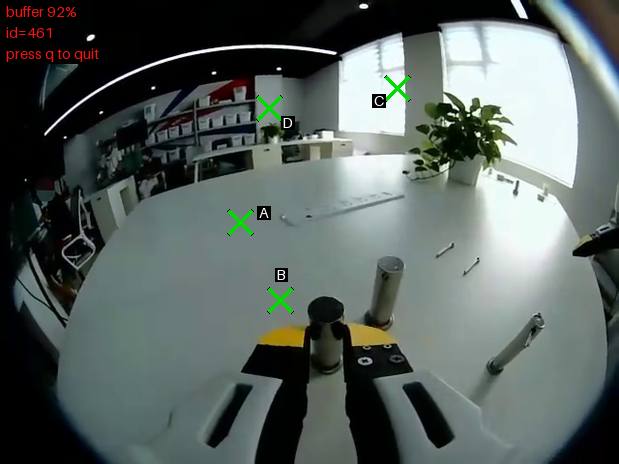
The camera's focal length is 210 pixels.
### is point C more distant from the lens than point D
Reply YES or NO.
NO

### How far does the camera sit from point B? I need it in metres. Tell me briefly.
The depth is 0.19 m.

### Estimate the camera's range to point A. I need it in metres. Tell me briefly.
Close to 0.35 m.

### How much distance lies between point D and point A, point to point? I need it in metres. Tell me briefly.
About 5.51 m apart.

